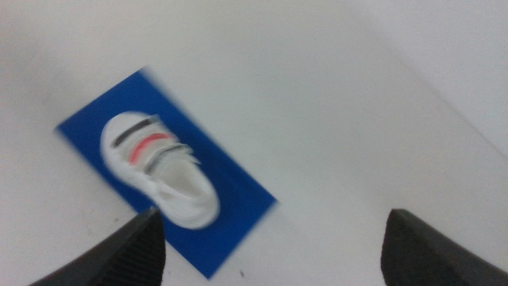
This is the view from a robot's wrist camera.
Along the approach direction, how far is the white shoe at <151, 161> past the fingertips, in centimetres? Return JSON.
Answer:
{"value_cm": 18.7}
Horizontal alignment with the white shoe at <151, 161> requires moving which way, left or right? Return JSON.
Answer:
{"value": "left"}
